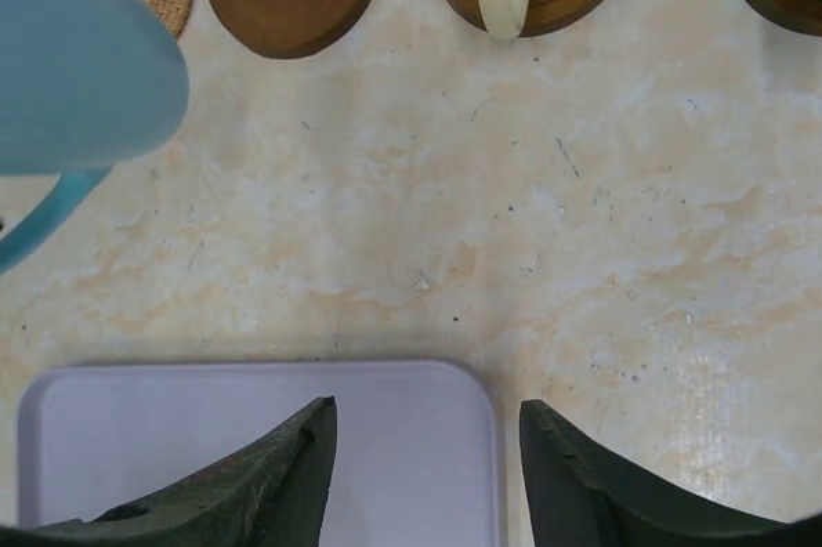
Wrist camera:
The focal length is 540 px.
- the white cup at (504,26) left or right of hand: Right.
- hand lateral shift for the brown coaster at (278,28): Left by 4 inches.
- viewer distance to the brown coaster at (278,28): 12 inches.
